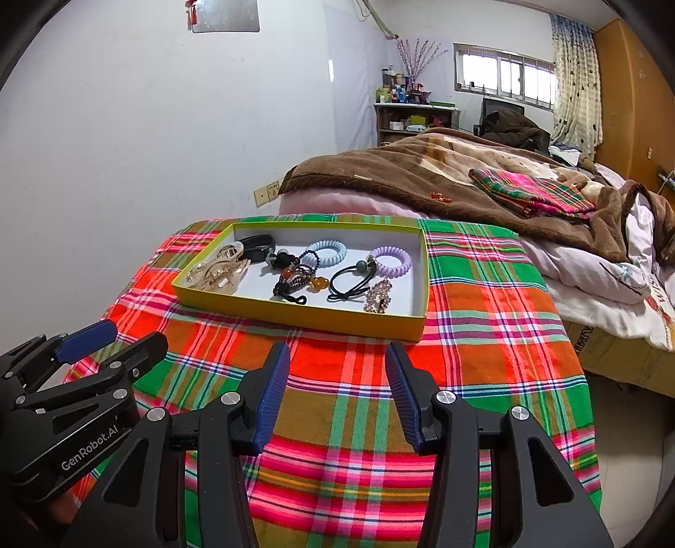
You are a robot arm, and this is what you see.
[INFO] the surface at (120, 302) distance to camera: 0.283 m.
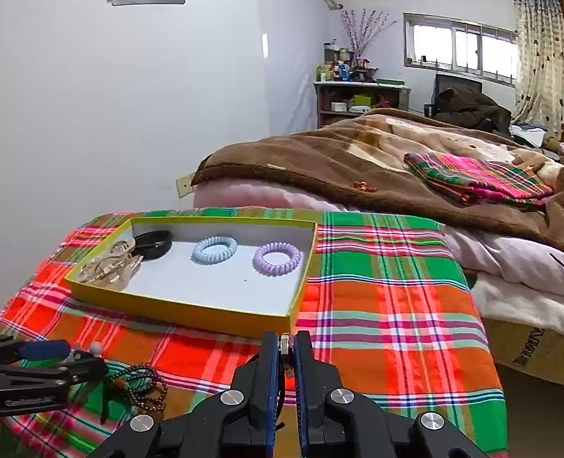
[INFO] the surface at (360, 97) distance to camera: 2.176 m.
